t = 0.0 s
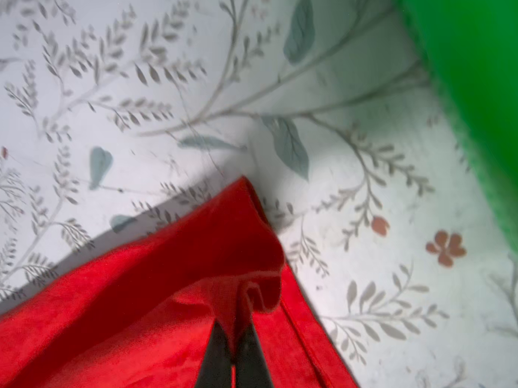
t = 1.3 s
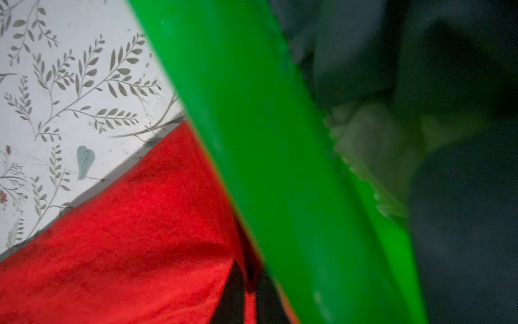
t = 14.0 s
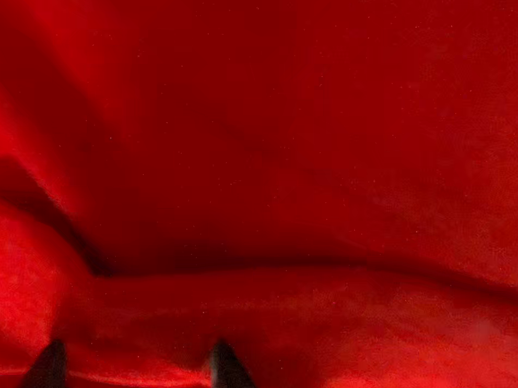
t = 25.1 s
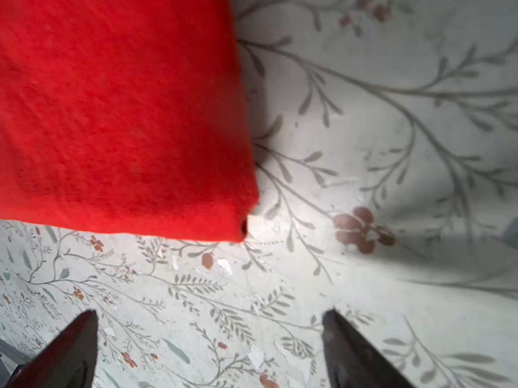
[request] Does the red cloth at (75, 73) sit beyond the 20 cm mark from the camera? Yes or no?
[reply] No
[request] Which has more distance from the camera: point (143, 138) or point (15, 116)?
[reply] Point (15, 116)
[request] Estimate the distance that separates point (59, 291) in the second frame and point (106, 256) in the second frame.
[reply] ~6.5 cm
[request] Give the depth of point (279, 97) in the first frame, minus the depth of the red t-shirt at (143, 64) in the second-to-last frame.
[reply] 6.1 cm
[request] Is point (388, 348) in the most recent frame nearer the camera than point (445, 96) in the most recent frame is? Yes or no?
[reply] No
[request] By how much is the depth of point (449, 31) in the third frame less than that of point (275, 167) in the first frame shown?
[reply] 5.7 cm
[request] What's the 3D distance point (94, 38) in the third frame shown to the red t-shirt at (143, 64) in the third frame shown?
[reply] ~1.1 cm
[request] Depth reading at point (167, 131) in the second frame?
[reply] ~14.0 cm
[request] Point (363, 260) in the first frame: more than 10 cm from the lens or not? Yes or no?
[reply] Yes
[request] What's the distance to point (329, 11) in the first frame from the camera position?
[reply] ~12.2 cm
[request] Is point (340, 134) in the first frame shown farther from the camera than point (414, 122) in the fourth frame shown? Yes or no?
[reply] Yes
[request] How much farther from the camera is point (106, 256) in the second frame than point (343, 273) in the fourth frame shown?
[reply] 2.8 cm
